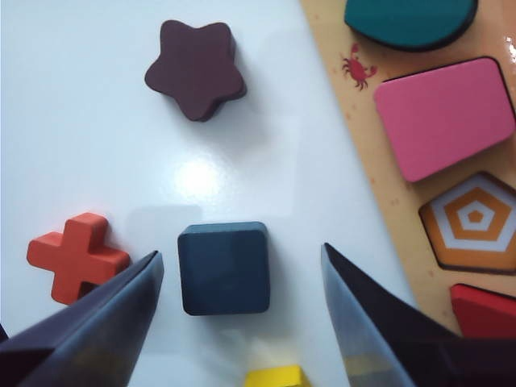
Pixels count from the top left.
Q1. how wide the cube is?
A. 1.9 cm
B. 3.3 cm
A1. B

Q2. Tell me how far it is between the orange cross at (x=77, y=256) and the cube at (x=224, y=267).
A. 5.4 cm
B. 3.2 cm
C. 1.1 cm
D. 1.9 cm
A2. A

